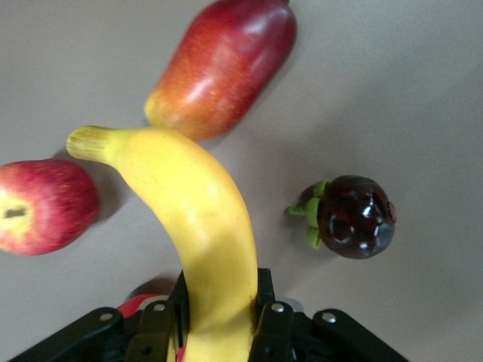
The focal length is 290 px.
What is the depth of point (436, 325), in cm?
26.7
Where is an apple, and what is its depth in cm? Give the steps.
Pixel: (49, 196)
Endpoints: (50, 158), (50, 252)
Size in pixels = 252 - 158 = 94 px
Physical size ~ 6.7 cm
Depth = focal length * physical size / size in pixels = 290 * 6.7 / 94 = 20.7 cm
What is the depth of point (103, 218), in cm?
25.8
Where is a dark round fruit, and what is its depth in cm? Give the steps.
Pixel: (356, 214)
Endpoints: (356, 176), (356, 258)
Size in pixels = 258 - 176 = 82 px
Physical size ~ 5.9 cm
Depth = focal length * physical size / size in pixels = 290 * 5.9 / 82 = 20.9 cm
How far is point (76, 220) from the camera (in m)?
0.207
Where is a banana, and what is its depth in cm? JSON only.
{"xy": [192, 194], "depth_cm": 12.2}
